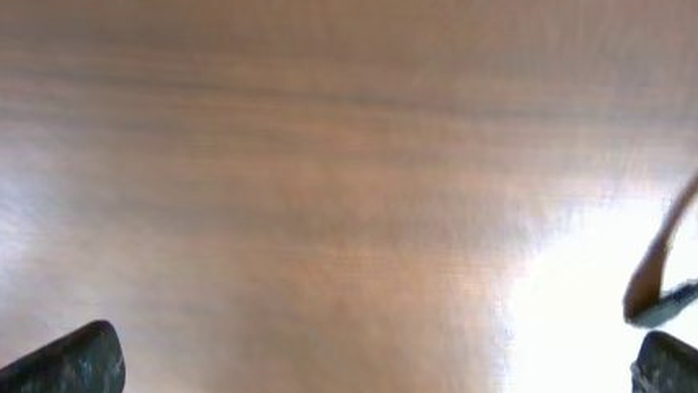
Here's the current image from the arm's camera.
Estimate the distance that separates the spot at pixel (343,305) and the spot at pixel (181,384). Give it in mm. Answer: 118mm
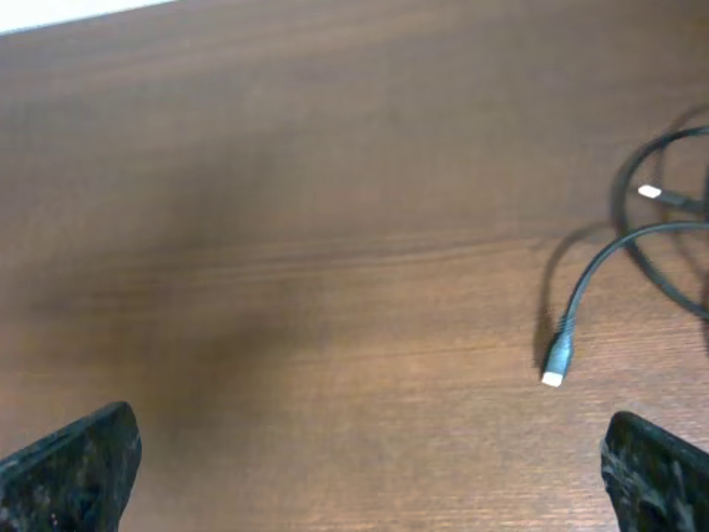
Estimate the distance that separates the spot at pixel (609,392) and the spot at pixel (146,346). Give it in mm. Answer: 338mm
